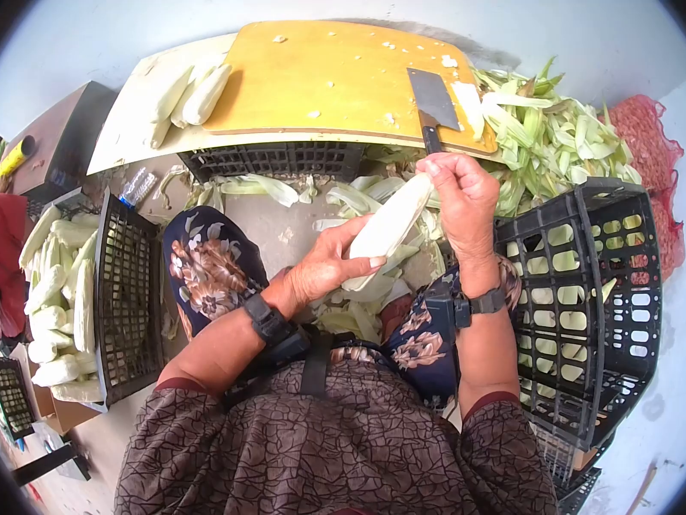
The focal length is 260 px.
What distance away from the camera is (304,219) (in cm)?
70.5

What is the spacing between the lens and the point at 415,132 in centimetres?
43.2

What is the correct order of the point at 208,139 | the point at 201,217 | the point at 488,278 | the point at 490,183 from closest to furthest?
the point at 490,183 → the point at 488,278 → the point at 201,217 → the point at 208,139

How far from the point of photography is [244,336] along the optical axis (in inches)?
10.83

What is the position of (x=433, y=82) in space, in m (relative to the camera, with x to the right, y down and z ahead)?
(0.199, -0.390, 0.469)

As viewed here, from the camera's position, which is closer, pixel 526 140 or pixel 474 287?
pixel 474 287

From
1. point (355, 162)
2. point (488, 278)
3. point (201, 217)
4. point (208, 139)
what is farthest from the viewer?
point (355, 162)

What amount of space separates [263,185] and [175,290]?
474mm

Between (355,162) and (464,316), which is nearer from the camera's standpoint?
(464,316)

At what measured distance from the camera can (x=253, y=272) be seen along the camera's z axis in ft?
1.13

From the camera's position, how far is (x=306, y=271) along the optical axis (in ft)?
0.95

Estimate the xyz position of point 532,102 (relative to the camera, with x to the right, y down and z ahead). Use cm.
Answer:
(41.2, -34.2, 39.0)

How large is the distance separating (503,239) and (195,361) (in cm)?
54.3

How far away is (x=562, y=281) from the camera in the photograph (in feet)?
0.98

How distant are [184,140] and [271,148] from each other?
0.723 feet

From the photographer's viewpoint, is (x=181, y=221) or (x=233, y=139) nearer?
(x=181, y=221)

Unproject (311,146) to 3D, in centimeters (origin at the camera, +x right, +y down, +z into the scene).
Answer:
(-7.6, -26.0, 57.8)

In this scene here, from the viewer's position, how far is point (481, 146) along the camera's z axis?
44.8cm

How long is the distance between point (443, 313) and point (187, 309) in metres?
0.31

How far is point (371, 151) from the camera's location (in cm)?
72.3

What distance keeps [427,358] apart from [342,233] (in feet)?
0.71

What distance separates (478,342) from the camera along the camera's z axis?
0.886 ft

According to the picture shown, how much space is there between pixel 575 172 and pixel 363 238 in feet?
2.01
